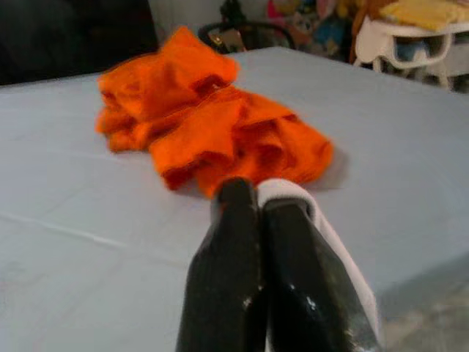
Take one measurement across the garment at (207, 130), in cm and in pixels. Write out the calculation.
Real size ~ 12.6 cm
Edges: (169, 187), (236, 88)
Apparent size = sqrt((236 - 169)**2 + (187 - 88)**2) = 120 px
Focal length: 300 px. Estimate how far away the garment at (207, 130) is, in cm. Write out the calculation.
Distance = focal length * real size / apparent size = 300 * 12.6 / 120 = 31.5 cm
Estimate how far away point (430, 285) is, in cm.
19.4
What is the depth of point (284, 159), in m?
0.266
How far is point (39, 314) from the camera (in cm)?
18.9
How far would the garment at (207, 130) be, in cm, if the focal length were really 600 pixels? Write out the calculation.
Distance = focal length * real size / apparent size = 600 * 12.6 / 120 = 63.0 cm
